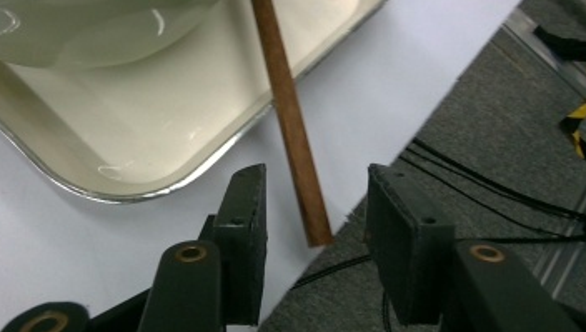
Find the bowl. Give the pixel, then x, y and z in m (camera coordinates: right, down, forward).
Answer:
[67, 14], at (-0.042, -0.028, 0.066)

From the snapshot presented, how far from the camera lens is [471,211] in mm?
844

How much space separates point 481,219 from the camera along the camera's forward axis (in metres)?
0.84

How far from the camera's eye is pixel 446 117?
0.89 m

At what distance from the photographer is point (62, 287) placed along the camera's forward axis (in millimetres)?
104

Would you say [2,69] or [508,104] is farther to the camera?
[508,104]

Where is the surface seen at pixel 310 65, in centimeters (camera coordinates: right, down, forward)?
(0.6, -3.3, 12.1)

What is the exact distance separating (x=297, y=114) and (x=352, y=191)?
0.04 metres

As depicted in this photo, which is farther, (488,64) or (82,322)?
(488,64)

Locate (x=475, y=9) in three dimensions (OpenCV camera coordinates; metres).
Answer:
(0.085, -0.073, 0.170)

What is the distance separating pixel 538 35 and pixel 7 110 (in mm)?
1231

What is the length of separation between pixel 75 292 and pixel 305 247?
72mm

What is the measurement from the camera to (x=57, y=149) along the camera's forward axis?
0.361ft

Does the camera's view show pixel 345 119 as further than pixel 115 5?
Yes

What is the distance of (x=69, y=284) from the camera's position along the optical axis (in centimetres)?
10.5

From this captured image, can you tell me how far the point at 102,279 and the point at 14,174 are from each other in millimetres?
43

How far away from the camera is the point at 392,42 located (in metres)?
0.15

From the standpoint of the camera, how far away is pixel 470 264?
0.06m
